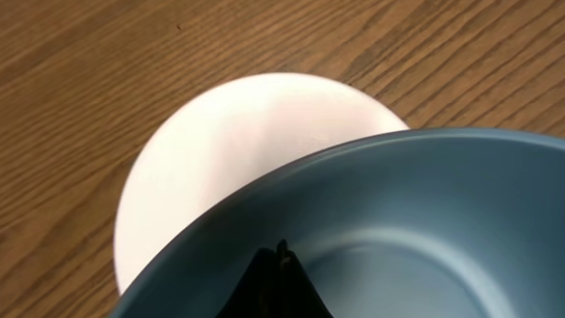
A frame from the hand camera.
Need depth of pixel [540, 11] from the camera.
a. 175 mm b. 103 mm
a
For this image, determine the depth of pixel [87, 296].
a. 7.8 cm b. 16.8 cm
b
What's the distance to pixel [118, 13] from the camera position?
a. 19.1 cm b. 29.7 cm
a
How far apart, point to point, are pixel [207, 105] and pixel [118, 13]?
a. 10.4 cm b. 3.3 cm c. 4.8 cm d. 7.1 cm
a
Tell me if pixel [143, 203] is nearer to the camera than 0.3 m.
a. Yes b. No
a
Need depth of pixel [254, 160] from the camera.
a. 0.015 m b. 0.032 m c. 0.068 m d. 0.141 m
d
